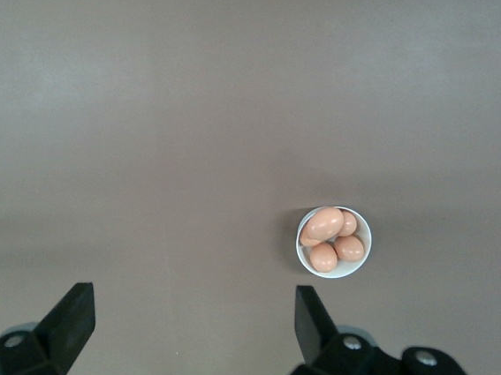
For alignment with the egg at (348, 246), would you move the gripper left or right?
Right.
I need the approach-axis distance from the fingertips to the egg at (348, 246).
36.2 centimeters.
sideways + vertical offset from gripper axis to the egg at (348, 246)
21.7 centimeters right; 10.7 centimeters down.
